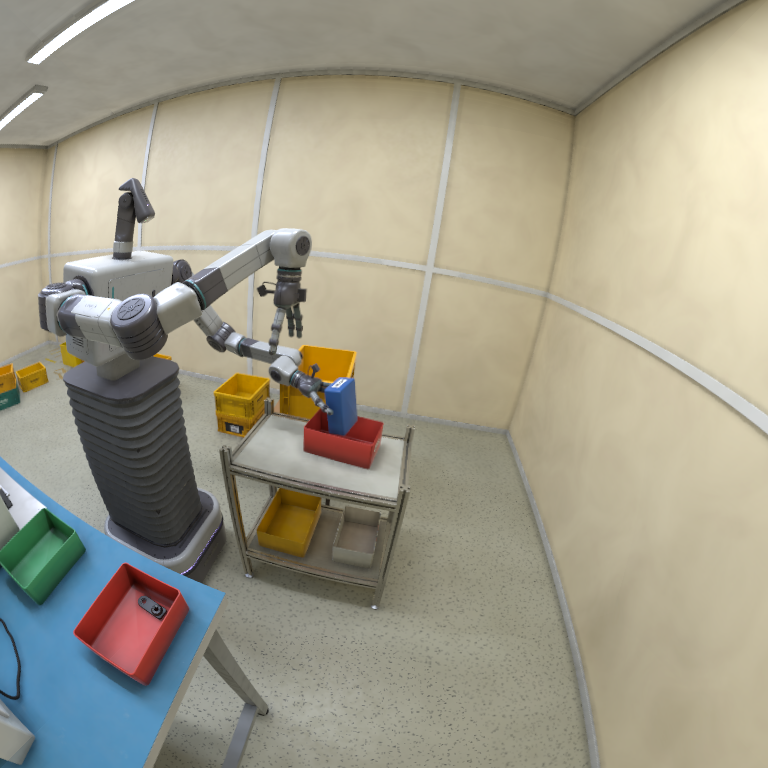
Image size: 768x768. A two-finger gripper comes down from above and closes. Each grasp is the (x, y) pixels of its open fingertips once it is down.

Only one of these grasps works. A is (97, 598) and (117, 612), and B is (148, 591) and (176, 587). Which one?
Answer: A

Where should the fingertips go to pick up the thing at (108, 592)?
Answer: [[154, 600], [169, 579]]

